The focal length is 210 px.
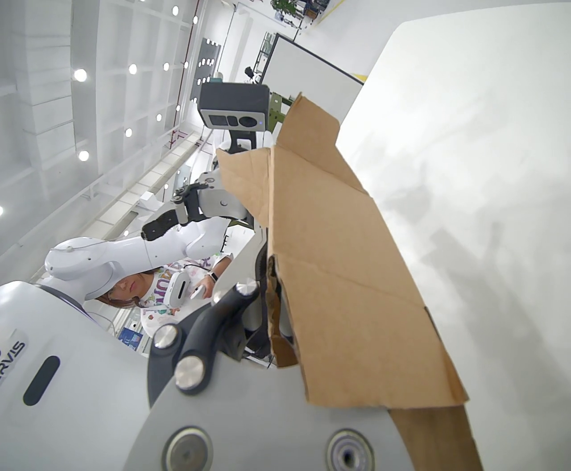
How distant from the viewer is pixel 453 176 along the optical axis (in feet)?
0.713

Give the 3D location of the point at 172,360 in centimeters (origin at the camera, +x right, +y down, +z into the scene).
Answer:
(-3.3, 4.2, 6.2)

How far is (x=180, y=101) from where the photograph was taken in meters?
5.749

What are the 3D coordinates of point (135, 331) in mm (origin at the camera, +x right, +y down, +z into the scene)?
(-2989, 2231, 4125)

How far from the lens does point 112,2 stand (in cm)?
312.3

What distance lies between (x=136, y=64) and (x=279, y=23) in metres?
3.033

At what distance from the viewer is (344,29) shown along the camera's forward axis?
2227 millimetres

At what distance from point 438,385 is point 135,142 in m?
6.489

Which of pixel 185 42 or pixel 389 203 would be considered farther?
pixel 185 42

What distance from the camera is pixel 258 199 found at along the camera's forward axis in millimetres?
147

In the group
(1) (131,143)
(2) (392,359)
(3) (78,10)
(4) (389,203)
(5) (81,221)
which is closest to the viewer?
(2) (392,359)

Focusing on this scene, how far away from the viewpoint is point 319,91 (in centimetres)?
131.3

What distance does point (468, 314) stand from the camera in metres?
0.168

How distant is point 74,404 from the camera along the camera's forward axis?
0.274m

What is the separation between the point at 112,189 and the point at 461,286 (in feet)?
20.499

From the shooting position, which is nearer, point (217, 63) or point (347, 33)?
point (347, 33)

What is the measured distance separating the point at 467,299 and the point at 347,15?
10.578ft

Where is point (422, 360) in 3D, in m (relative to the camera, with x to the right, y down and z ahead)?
(0.050, 0.049, 0.070)

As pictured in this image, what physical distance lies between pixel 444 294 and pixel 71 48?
5782 millimetres

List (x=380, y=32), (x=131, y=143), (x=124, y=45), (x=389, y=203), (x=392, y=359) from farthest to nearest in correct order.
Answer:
(x=131, y=143) > (x=124, y=45) > (x=380, y=32) > (x=389, y=203) > (x=392, y=359)

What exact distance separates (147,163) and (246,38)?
387.8cm

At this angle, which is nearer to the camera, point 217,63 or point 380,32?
point 380,32

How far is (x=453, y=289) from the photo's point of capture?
187 mm
